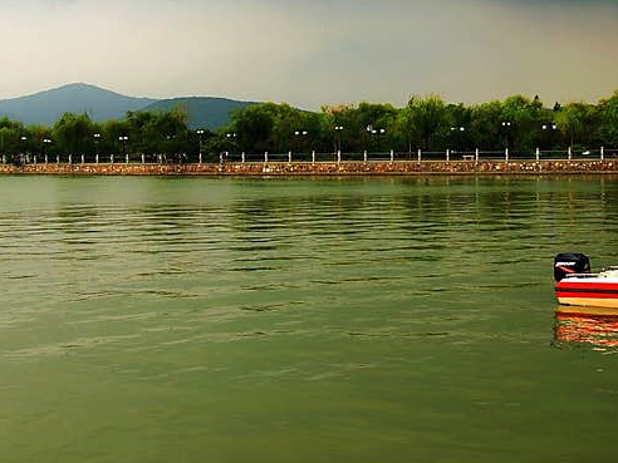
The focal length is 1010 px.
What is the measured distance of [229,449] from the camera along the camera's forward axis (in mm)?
10415

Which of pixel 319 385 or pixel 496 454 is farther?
pixel 319 385

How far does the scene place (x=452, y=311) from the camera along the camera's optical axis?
58.6 ft

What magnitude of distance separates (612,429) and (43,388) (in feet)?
23.3

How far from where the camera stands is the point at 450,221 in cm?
3788

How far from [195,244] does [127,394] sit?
18479 millimetres

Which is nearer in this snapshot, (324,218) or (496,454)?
(496,454)

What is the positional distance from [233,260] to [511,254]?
7.31 meters

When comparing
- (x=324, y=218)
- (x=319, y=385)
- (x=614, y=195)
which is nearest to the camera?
(x=319, y=385)

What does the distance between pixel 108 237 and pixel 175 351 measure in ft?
64.0

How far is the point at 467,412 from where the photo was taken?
11.4m

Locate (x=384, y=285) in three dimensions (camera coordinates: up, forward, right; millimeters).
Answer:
(-1134, 21153, 1597)

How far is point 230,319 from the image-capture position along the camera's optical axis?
17.6m

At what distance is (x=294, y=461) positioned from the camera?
9985 millimetres

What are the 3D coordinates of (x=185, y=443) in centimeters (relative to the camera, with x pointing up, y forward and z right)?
(-221, 1067, -128)

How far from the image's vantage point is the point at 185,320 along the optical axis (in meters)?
17.6

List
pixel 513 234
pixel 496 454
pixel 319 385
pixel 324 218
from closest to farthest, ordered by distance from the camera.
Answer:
pixel 496 454
pixel 319 385
pixel 513 234
pixel 324 218

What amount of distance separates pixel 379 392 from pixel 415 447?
88.4 inches

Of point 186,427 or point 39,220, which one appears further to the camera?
point 39,220

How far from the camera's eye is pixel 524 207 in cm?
4492

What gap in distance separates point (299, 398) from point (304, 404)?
0.29 m

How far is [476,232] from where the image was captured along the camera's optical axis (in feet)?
108

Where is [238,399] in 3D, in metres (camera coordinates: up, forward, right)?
(-2.03, 12.29, -0.85)
